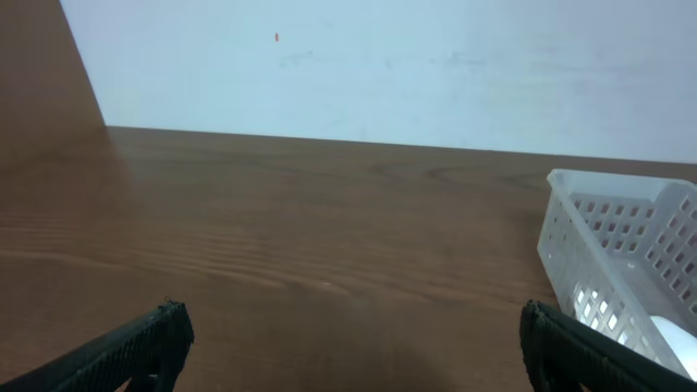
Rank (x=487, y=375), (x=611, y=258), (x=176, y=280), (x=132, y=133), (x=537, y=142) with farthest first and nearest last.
(x=132, y=133) > (x=537, y=142) > (x=611, y=258) > (x=176, y=280) > (x=487, y=375)

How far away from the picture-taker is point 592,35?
1.597 ft

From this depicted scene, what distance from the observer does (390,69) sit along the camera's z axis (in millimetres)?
544

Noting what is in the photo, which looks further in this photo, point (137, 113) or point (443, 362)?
point (137, 113)

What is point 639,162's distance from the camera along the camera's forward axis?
0.577 meters

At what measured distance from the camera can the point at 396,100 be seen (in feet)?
1.873

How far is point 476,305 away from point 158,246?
1.081 ft

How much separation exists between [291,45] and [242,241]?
0.323 m

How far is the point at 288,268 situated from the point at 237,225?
0.097m

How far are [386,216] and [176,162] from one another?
1.126 feet

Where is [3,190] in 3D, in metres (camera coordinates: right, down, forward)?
(-0.467, -0.009, 0.471)

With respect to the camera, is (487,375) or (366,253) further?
(366,253)

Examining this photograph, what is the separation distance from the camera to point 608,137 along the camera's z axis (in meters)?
0.567

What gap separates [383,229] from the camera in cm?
41.4

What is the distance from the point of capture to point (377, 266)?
361mm

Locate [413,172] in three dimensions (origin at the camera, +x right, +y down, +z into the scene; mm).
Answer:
(94, -37, 536)

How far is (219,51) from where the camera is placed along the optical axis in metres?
0.563

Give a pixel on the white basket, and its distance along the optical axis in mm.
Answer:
(621,250), 370 mm
